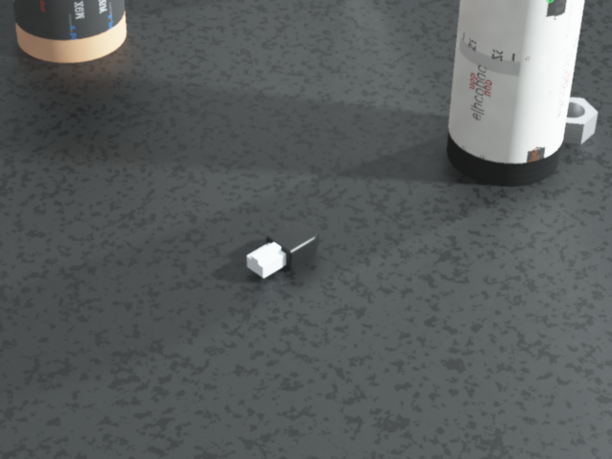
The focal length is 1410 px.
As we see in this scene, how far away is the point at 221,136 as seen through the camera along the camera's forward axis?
76.8 centimetres

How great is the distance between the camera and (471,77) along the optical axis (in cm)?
70.8

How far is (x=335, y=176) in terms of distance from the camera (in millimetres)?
740

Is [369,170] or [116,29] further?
[116,29]

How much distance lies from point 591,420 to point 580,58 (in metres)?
0.30

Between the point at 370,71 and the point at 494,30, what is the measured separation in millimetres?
150

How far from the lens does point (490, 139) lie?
28.34 inches

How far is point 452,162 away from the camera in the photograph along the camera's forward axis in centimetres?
74.9

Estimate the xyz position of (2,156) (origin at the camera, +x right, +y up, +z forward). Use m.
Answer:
(-0.161, 0.039, 0.749)

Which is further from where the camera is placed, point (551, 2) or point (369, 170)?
point (369, 170)

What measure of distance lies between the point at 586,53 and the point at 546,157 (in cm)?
13.8

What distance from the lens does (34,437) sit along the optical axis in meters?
0.59

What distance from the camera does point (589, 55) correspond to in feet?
2.76

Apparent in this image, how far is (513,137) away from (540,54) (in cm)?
4.9

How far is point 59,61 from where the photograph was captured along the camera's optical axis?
2.706ft

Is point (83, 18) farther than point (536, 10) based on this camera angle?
Yes

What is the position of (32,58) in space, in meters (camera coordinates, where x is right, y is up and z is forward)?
(-0.160, 0.100, 0.828)
